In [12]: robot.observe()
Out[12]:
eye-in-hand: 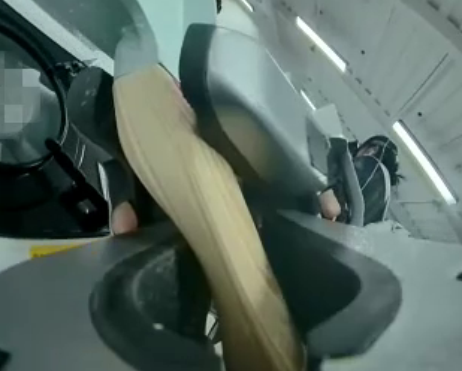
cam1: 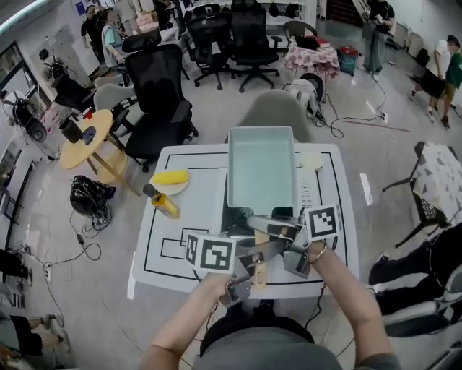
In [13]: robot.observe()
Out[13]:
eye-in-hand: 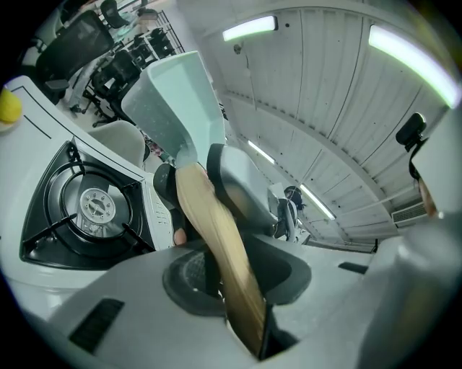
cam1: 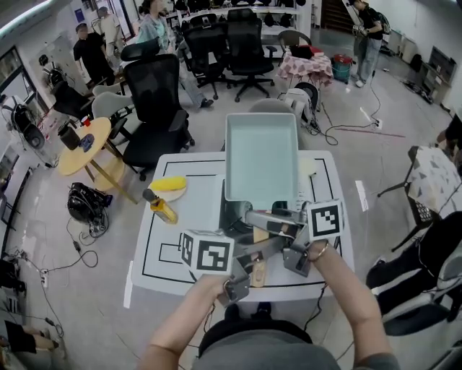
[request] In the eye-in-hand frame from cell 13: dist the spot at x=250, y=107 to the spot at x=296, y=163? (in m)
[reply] It comes to 2.01 m.
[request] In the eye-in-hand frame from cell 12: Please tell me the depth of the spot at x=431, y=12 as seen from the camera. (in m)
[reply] Depth: 1.08 m.
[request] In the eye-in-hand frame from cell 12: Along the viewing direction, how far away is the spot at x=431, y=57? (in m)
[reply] Looks like 1.49 m.
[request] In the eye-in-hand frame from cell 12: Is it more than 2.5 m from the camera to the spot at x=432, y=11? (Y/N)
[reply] N.
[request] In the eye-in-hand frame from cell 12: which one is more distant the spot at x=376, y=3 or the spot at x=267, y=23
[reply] That's the spot at x=267, y=23.
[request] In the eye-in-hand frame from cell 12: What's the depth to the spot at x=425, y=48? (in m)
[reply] That's 1.48 m.
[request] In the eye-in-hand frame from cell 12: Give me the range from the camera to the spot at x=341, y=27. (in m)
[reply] That's 2.47 m.
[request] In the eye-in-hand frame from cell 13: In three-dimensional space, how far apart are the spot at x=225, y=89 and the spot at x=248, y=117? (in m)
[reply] Around 1.24 m.
